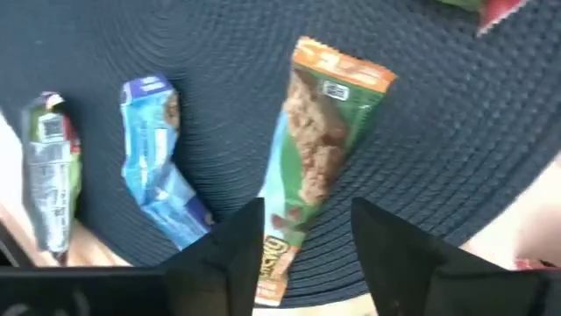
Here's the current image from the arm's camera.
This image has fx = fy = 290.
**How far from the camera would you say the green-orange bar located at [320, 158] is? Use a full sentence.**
Along the camera's viewing axis, the green-orange bar located at [320, 158] is 12.3 cm out.

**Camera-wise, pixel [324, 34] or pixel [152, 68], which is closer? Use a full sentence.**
Between pixel [324, 34] and pixel [152, 68], the lens is nearest to pixel [324, 34].

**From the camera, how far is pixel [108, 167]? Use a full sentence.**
Pixel [108, 167] has a depth from the camera of 20.5 cm.

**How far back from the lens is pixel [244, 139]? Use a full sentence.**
The estimated depth of pixel [244, 139] from the camera is 15.9 cm.

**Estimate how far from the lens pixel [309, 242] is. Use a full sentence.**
The range from the camera to pixel [309, 242] is 15.9 cm.

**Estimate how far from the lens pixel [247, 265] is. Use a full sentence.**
From where the picture was taken, pixel [247, 265] is about 7.7 cm away.

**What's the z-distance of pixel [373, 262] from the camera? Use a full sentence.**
The depth of pixel [373, 262] is 8.5 cm.

